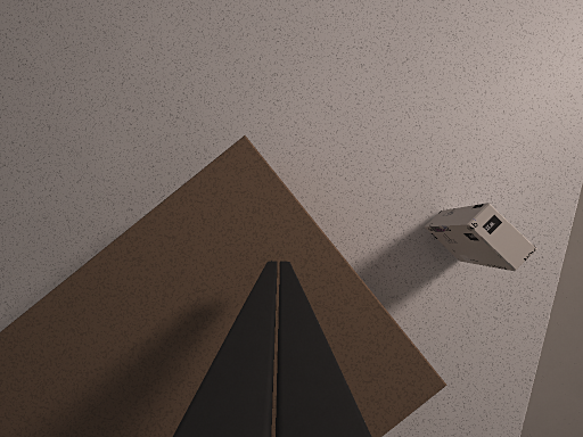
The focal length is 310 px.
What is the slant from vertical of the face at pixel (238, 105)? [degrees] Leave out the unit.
90
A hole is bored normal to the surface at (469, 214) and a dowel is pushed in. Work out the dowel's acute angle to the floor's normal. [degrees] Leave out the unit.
89
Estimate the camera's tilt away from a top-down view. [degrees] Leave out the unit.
4
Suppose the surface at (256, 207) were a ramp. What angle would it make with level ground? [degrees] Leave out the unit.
0
